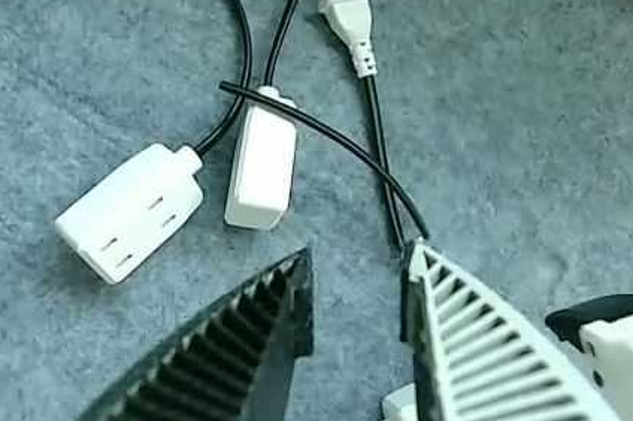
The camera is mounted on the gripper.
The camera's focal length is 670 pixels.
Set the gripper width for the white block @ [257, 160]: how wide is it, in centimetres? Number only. 2.2
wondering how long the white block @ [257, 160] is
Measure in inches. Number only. 1.8
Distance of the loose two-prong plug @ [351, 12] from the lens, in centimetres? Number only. 30.3
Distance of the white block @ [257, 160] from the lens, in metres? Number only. 0.257
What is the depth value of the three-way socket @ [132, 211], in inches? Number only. 9.6
